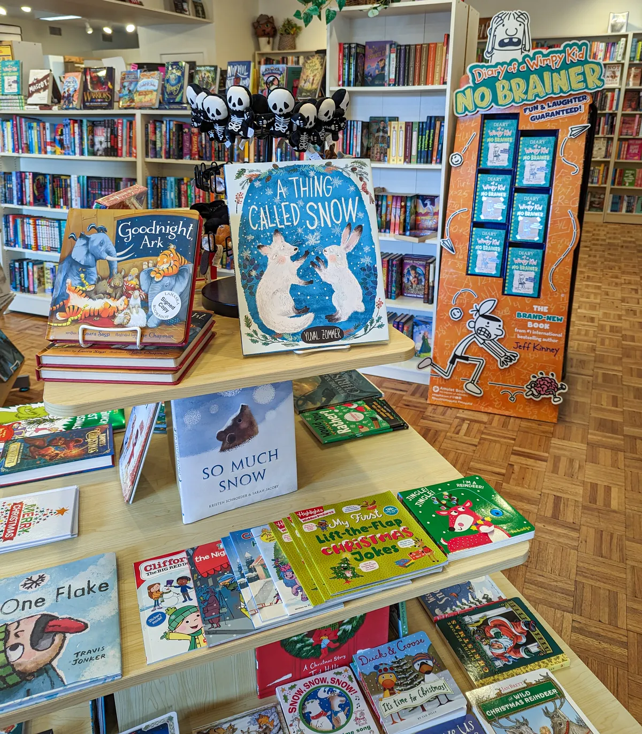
At its longest, the green book cover @ (365,543) measures roughly 0.7 feet.
The camera is separated from the green book cover @ (365,543) by 4.4 feet.
